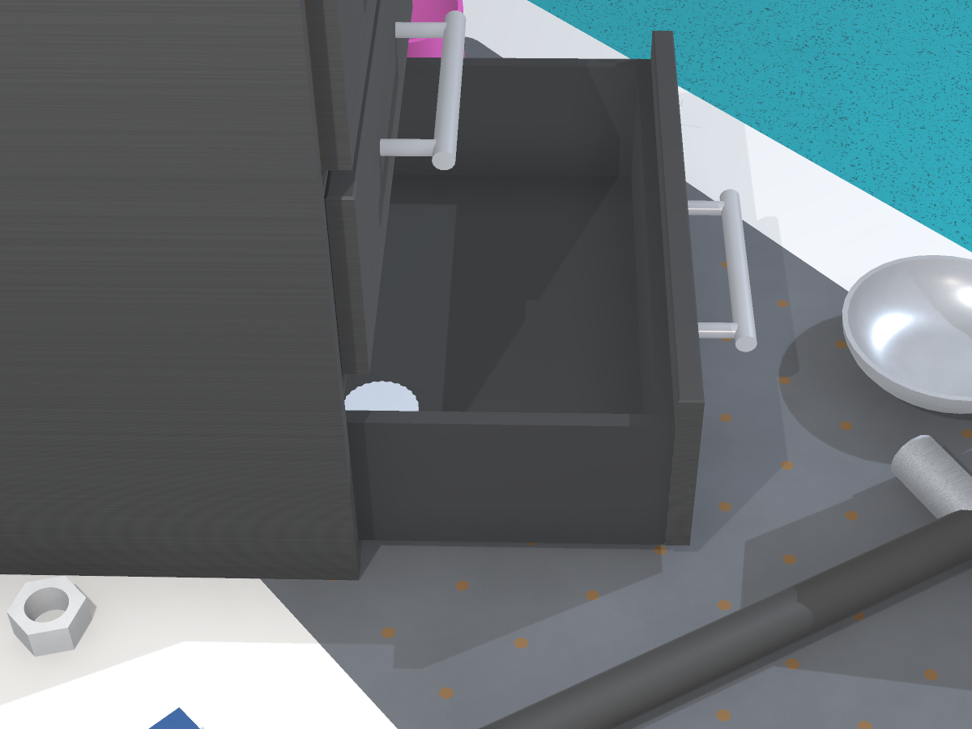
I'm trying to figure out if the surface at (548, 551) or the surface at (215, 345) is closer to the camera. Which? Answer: surface at (215, 345)
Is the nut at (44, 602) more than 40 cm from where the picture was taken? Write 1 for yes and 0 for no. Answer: 1
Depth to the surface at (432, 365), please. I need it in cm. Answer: 92.8
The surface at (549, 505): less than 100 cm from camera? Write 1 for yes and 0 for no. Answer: 1
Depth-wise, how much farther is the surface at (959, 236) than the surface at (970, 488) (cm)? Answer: 126.1
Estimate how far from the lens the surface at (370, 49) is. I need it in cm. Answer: 77.1
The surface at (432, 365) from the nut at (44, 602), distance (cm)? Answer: 24.0
